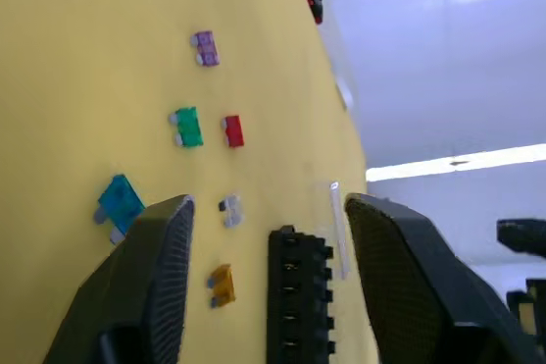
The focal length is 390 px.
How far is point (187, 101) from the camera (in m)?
0.190
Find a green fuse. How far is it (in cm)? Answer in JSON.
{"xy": [188, 137], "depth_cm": 17.8}
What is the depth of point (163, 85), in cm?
17.2
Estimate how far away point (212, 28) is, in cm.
22.8
